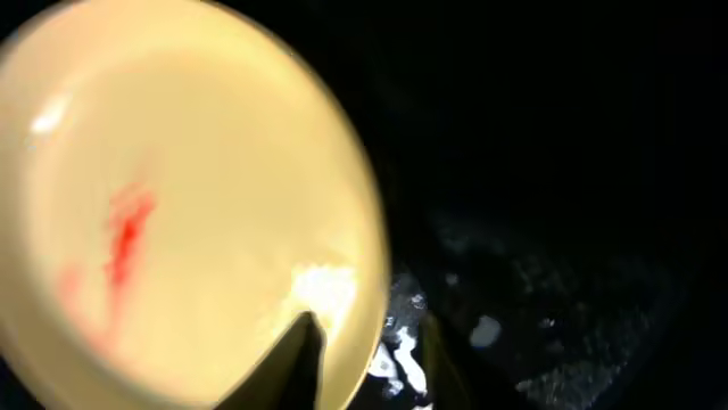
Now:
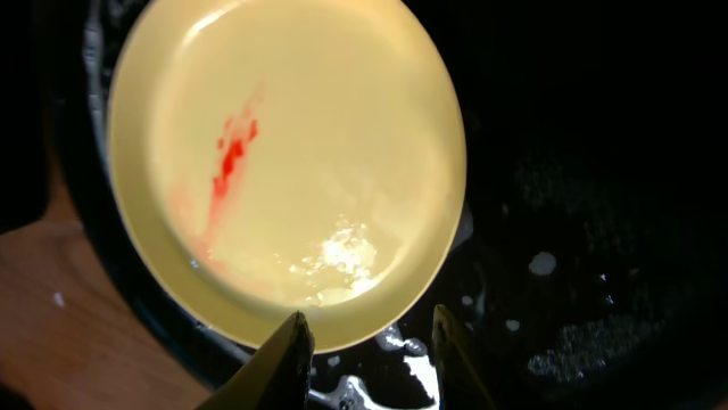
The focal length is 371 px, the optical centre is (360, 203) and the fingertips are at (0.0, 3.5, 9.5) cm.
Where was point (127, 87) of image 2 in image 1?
out of view
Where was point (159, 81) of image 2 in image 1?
[24, 161]
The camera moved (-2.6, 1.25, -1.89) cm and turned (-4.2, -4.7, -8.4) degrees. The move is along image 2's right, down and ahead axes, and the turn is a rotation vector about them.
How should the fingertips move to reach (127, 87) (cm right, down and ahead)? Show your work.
In image 1: out of view, so can't triangulate
Depth ≈ 18.7 cm
Right of the camera ≈ -11.9 cm
Down from the camera ≈ -5.9 cm
Offset = (right, down, depth) - fingertips = (-11.9, -5.9, 18.7) - (0.0, 3.5, 9.5) = (-11.9, -9.4, 9.2) cm
Between the fingers? no
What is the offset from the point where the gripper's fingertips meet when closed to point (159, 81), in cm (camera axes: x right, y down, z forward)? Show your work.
In image 1: (24, 161)
Lens distortion: small
With the camera's turn undone = (24, 161) rotated by (4.2, 4.7, 8.4) degrees = (82, 93)
Shift in x = 82 - 159 = -77 px
Pixels from centre = 82 - 360 = -278 px
Depth = (focal length · move right - pixels from centre · move ahead) / shift = (371 · (-2.6) - (-278) · (-1.89)) / (-77) = (-964.6 - 525.42) / (-77) = -1490.02 / (-77) = 19.4 cm
Right of the camera ≈ -10.6 cm
Down from the camera ≈ -6.5 cm
Offset = (right, down, depth) - fingertips = (-10.6, -6.5, 19.4) - (0.0, 3.5, 9.5) = (-10.6, -10.0, 9.9) cm
Between the fingers? no
